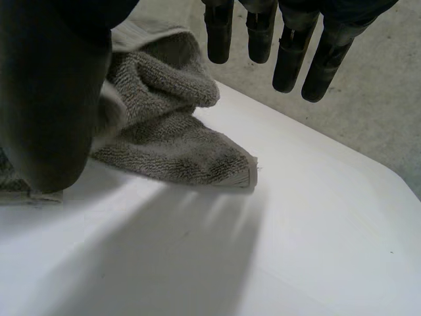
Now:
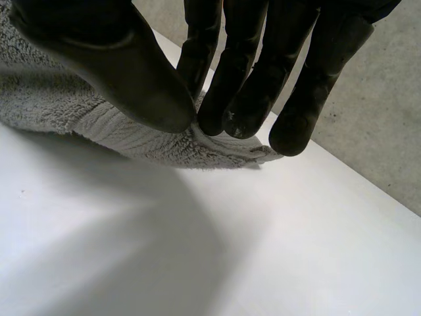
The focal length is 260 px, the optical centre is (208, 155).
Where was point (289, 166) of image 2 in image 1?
[214, 113]
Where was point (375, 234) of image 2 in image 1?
[292, 154]
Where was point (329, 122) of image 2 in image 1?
[249, 71]
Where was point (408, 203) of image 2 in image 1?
[323, 130]
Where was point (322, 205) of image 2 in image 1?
[245, 139]
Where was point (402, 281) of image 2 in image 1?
[311, 182]
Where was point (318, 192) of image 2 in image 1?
[241, 130]
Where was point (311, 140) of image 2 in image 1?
[236, 91]
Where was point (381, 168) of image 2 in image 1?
[298, 104]
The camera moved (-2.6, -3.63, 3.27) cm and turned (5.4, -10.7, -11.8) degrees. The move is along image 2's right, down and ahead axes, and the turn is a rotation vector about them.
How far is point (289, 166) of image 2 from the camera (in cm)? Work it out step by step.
Match in image 1: (214, 113)
Lens distortion: small
Without the rotation = (214, 113) rotated by (-5.4, 10.7, 11.8) degrees = (269, 144)
Shift in y = 144 - 166 = -22 px
Pixels from centre = 144 - 155 = -11 px
Depth = (focal length * move down - pixels from centre * move ahead) / shift = (260 * (-3.63) - (-11) * 3.27) / (-22) = (-943.8 - (-35.97)) / (-22) = -907.83 / (-22) = 41.3 cm
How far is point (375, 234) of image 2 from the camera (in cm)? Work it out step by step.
Match in image 1: (292, 154)
Lens distortion: small
Without the rotation = (292, 154) rotated by (-5.4, 10.7, 11.8) degrees = (346, 204)
Shift in y = 204 - 234 = -30 px
Pixels from centre = 204 - 155 = 49 px
Depth = (focal length * move down - pixels from centre * move ahead) / shift = (260 * (-3.63) - 49 * 3.27) / (-30) = (-943.8 - 160.23) / (-30) = -1104.03 / (-30) = 36.8 cm
